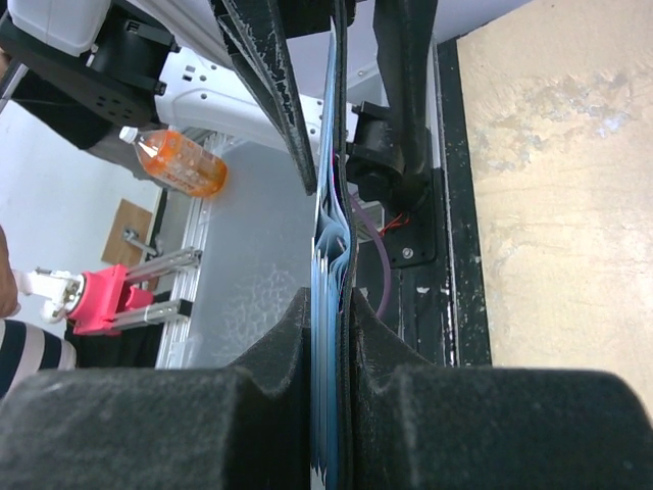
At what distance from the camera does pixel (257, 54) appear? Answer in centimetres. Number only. 13.8
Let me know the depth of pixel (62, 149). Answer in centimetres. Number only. 238.4
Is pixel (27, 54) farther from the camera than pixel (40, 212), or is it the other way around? pixel (40, 212)
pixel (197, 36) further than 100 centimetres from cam no
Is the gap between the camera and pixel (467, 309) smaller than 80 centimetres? yes
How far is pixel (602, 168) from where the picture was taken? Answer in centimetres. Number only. 40.2
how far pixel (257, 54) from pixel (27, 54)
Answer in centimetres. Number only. 29.7
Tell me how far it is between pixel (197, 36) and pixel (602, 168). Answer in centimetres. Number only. 58.9
